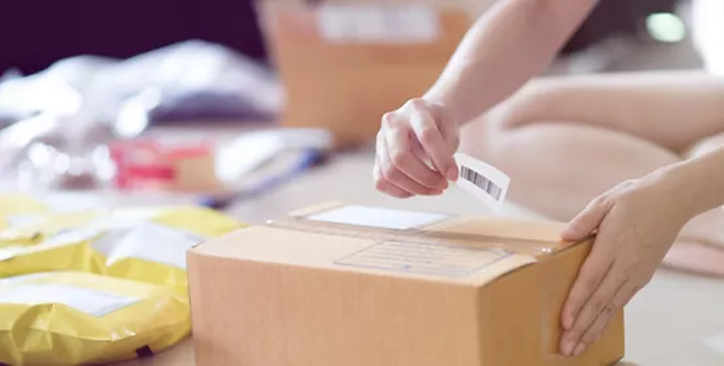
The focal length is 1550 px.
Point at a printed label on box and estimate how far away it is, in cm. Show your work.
Location: (424, 258)
Opposite edges: (337, 260), (507, 255)
Size in pixels = sqrt((507 - 337)^2 + (260 - 255)^2) = 170 px
True size: about 14.0 cm
Depth = focal length * true size / size in pixels = 1550 * 14.0 / 170 = 127.6 cm
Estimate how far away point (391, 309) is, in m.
1.243
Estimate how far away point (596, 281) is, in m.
1.287
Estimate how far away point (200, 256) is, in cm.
133.7
